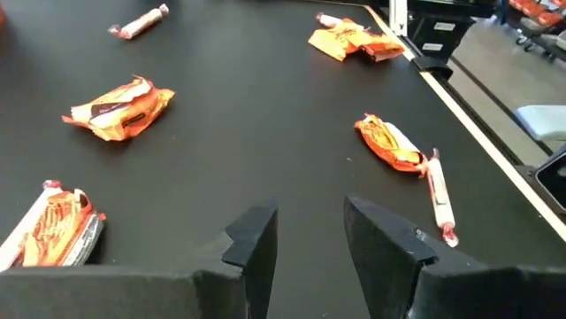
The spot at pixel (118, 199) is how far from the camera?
The camera is 19.2 centimetres from the spot at pixel (118, 199).
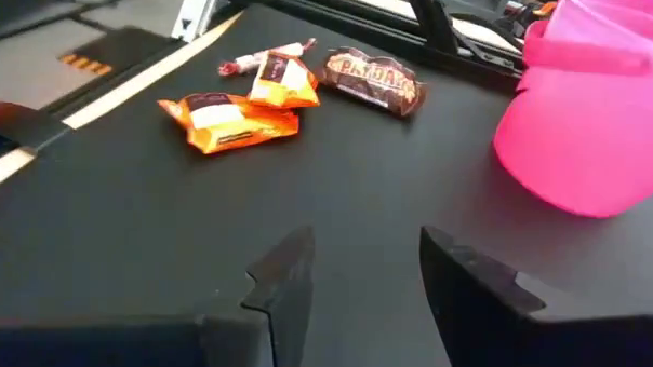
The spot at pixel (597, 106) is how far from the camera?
The camera is 19.9 centimetres from the spot at pixel (597, 106).
